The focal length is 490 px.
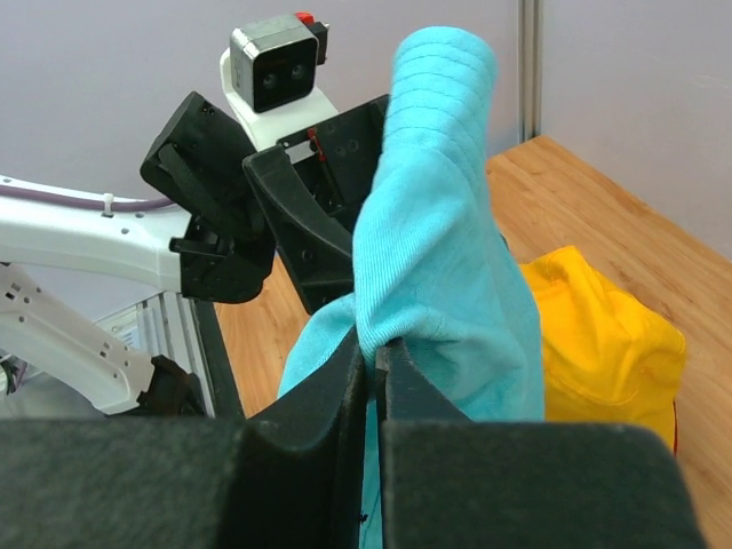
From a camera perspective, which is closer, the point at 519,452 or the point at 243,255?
the point at 519,452

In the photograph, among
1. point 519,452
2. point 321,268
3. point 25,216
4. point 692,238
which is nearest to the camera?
point 519,452

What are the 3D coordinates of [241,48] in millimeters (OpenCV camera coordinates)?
(-64, -117, 257)

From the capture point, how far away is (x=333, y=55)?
751 millimetres

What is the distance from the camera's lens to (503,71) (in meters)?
0.88

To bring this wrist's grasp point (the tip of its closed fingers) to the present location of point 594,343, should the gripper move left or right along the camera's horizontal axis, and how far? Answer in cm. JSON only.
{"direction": "right", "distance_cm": 16.3}

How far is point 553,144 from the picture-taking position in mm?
932

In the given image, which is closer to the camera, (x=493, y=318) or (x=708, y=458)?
(x=493, y=318)

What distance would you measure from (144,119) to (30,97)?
0.428ft

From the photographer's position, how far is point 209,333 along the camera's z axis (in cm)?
81.4

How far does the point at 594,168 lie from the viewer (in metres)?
0.86

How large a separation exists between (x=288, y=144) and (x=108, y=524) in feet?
0.87

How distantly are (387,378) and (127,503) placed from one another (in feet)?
0.23

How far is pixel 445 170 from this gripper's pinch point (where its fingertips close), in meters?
0.05

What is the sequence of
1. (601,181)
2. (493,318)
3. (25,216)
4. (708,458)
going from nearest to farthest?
1. (493,318)
2. (25,216)
3. (708,458)
4. (601,181)

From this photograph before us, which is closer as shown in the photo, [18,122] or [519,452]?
[519,452]

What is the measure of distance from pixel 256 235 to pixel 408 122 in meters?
0.24

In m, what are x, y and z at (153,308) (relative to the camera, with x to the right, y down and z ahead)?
(-0.365, 0.058, 0.874)

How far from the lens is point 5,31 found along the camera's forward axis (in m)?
0.59

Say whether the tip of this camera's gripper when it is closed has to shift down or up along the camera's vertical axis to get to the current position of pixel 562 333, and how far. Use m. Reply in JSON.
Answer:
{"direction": "down", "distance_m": 0.026}

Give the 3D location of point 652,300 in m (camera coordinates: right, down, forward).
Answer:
(0.398, 0.036, 0.656)

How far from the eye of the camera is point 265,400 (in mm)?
700

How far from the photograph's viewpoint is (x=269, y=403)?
2.286 feet

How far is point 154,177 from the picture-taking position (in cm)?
34.2

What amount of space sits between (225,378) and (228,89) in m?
0.54

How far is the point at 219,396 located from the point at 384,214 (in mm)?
654

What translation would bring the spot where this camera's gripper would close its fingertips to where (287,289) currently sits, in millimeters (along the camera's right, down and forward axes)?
(-133, 7, 686)
